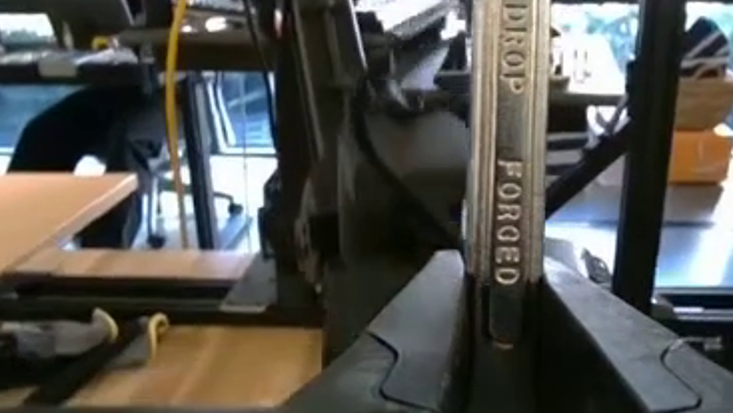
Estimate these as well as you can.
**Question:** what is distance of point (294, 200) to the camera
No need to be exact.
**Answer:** About 653mm

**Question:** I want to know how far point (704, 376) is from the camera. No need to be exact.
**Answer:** About 63mm

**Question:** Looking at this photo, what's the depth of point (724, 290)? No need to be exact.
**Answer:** About 724mm

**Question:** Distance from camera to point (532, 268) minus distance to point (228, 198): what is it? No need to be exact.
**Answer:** About -2731mm

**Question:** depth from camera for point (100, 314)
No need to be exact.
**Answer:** About 747mm

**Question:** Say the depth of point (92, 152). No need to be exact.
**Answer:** About 2380mm

